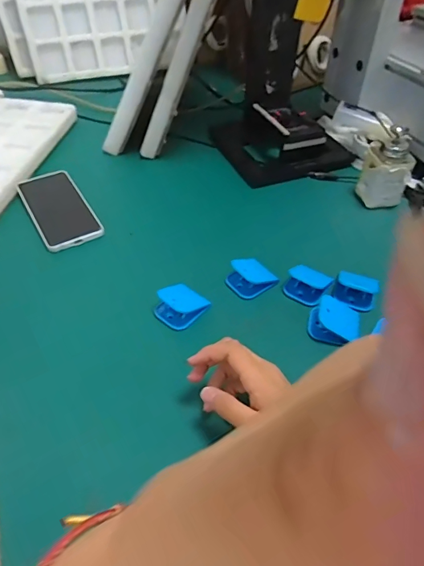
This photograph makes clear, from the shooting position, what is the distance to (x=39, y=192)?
616 mm

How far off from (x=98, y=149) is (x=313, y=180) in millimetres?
378

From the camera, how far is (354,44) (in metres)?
0.687

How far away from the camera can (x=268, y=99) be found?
72.7cm

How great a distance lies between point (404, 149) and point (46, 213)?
0.521 metres

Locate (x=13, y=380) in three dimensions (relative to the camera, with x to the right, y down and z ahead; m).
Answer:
(-0.225, 0.111, 0.463)

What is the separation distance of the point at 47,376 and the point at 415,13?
3.089 ft

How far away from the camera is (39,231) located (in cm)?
56.2

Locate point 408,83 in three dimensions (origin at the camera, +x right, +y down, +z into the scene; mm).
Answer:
(319, -323, 662)

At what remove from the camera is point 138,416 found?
1.617ft

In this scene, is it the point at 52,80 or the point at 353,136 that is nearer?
the point at 353,136

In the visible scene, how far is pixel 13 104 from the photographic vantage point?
0.780 metres

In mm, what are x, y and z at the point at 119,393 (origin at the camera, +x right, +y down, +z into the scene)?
(-114, 136, 502)

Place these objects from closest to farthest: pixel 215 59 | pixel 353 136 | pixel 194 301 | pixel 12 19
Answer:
pixel 194 301, pixel 353 136, pixel 12 19, pixel 215 59

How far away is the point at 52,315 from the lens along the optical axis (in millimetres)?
507

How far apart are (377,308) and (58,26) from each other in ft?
2.838

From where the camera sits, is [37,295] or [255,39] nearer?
[37,295]

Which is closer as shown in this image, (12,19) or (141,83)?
(141,83)

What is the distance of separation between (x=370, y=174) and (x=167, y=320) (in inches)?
15.10

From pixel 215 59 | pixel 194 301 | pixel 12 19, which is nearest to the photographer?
pixel 194 301

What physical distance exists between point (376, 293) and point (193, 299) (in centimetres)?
21.8

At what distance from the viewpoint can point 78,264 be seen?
0.538 metres

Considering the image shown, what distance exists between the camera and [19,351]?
0.476 metres
